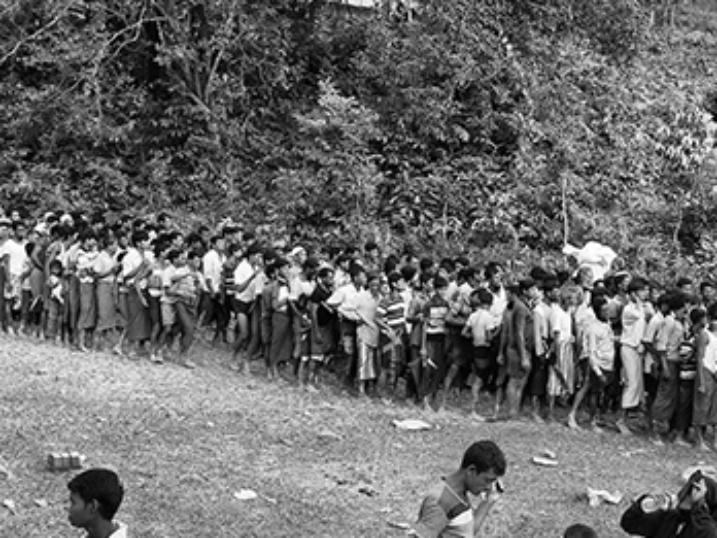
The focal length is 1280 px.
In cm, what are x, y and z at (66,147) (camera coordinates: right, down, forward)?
(-436, -180, 2110)

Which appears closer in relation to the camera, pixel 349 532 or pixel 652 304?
pixel 349 532

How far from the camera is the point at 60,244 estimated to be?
52.9 ft

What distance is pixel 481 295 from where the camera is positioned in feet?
42.5

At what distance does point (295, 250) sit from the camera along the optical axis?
15540 mm

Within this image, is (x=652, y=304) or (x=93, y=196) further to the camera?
(x=93, y=196)

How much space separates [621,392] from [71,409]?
5242 mm

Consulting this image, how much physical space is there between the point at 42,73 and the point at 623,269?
9.66m

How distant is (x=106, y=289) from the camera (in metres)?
15.4

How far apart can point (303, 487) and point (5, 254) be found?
7.46 m

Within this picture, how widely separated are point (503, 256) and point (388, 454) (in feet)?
25.4

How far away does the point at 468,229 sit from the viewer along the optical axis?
62.2 ft

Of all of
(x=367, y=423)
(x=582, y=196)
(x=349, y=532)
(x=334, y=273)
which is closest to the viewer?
(x=349, y=532)

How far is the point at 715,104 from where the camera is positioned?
2114 centimetres

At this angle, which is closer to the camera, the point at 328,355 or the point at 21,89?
the point at 328,355

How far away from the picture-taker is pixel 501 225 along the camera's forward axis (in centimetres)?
1892

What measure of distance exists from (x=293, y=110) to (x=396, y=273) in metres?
7.00

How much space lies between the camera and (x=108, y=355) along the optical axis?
601 inches

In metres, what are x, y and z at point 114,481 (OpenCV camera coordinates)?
(-0.92, 0.82, 5.11)

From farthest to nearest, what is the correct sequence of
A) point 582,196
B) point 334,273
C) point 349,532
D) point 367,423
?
1. point 582,196
2. point 334,273
3. point 367,423
4. point 349,532

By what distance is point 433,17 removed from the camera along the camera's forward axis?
1988 centimetres

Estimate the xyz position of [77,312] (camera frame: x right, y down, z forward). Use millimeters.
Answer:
(-3191, 541, 15702)

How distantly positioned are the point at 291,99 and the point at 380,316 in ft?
28.6
